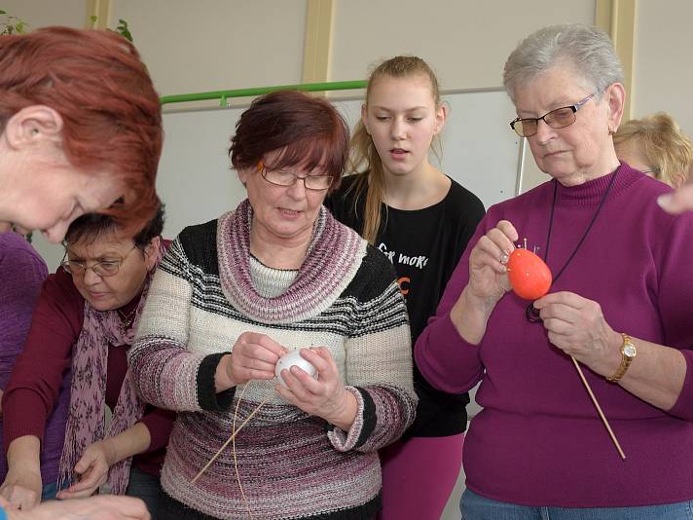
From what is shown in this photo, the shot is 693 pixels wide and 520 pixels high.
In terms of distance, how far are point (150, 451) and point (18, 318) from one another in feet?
1.65

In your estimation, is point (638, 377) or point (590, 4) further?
point (590, 4)

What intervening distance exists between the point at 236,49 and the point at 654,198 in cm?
340

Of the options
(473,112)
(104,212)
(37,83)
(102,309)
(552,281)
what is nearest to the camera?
(37,83)

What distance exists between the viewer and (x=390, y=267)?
1745 millimetres

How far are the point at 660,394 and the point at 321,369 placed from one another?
23.2 inches

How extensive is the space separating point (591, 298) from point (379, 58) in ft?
8.95

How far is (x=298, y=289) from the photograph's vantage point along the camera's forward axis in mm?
1629

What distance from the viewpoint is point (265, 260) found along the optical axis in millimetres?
1728

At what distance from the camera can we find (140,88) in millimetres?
1101

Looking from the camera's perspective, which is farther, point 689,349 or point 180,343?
point 180,343

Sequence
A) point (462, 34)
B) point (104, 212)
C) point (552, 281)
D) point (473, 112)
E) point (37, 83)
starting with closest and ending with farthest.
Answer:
point (37, 83) < point (104, 212) < point (552, 281) < point (473, 112) < point (462, 34)

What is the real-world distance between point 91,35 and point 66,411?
127 centimetres

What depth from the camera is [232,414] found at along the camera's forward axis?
5.24ft

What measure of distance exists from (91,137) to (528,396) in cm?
88

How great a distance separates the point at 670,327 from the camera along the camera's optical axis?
1367mm

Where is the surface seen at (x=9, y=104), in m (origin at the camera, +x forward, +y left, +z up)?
(1.00, 0.43, 0.20)

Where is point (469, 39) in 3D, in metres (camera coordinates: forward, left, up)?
(3.69, -0.58, 1.05)

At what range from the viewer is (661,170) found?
2.09 meters

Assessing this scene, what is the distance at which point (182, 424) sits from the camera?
1.69m

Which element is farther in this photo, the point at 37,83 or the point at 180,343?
the point at 180,343

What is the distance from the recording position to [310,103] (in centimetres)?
166

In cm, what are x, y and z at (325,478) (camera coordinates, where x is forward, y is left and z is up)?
(157, 4, -44)
